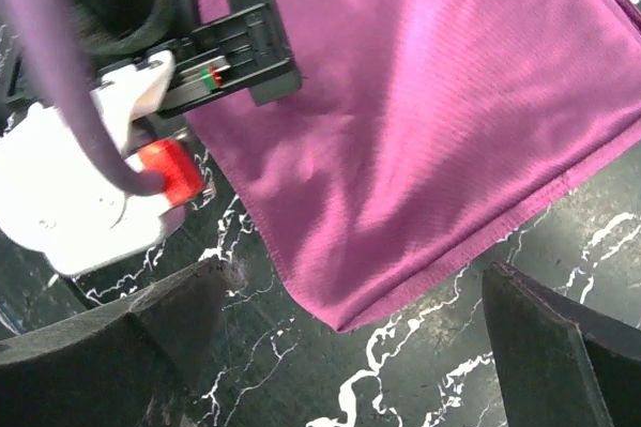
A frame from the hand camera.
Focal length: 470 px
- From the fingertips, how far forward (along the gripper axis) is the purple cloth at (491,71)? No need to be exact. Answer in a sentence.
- I'd say 15 centimetres.
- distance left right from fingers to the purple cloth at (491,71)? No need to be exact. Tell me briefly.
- 8 centimetres right, roughly.
